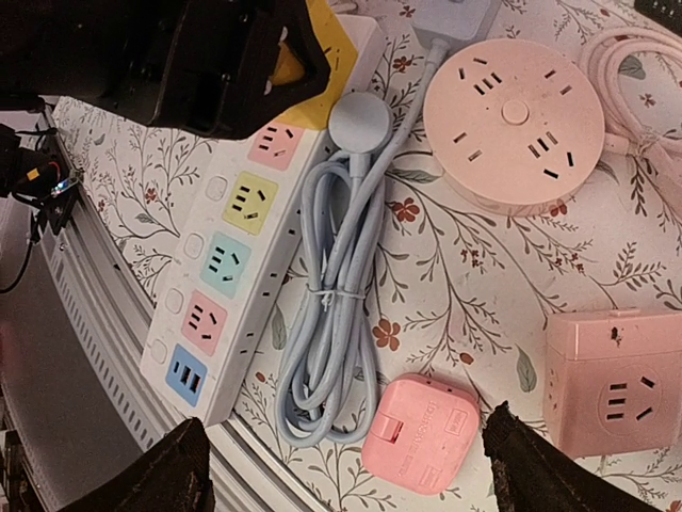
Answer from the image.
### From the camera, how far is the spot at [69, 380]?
I'd estimate 0.336 metres.

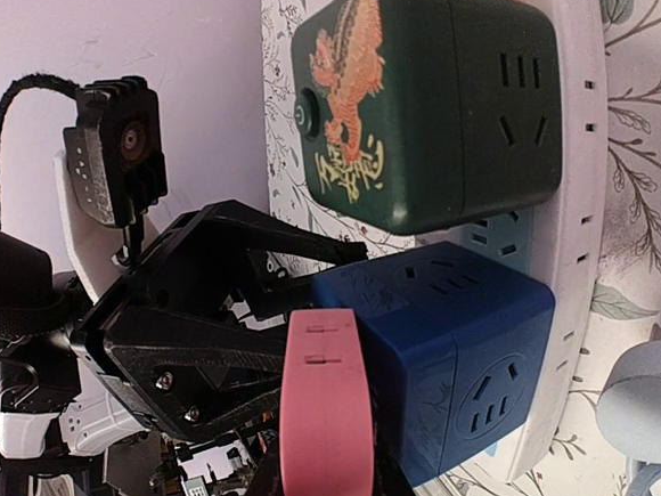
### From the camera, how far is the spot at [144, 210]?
I'd estimate 0.142 metres.

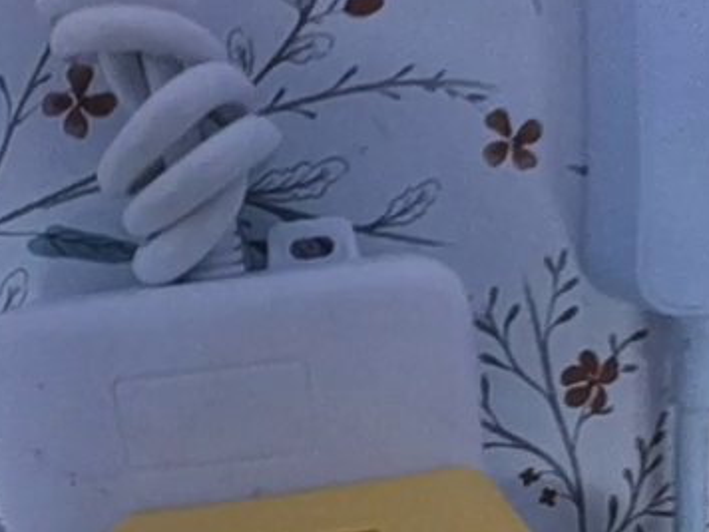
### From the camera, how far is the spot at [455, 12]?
I'd estimate 0.126 metres.

